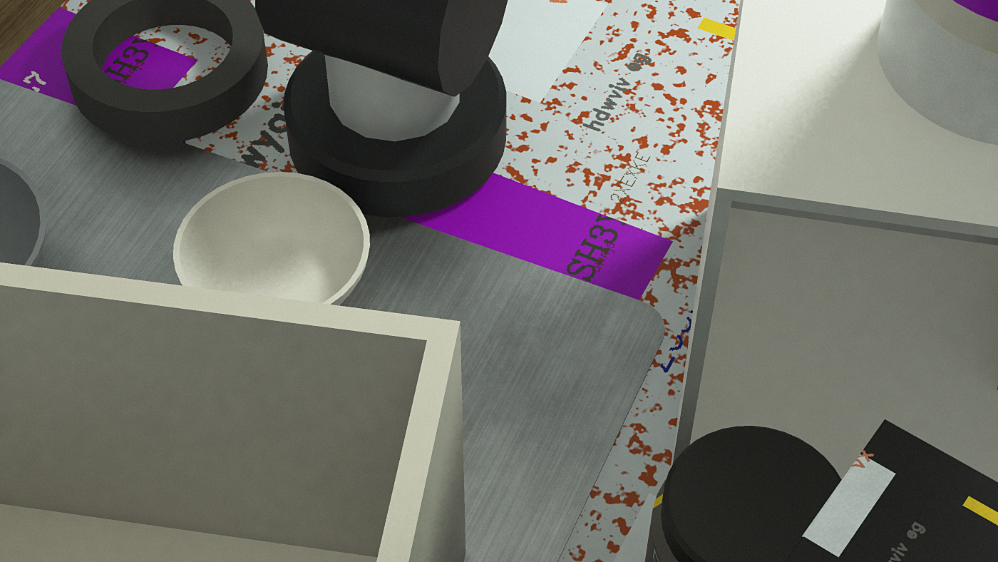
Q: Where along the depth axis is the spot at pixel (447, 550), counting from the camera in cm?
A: 65.3 centimeters
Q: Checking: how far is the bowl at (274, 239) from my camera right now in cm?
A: 83.8 centimeters
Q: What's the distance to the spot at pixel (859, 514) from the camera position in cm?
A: 48.4 centimeters
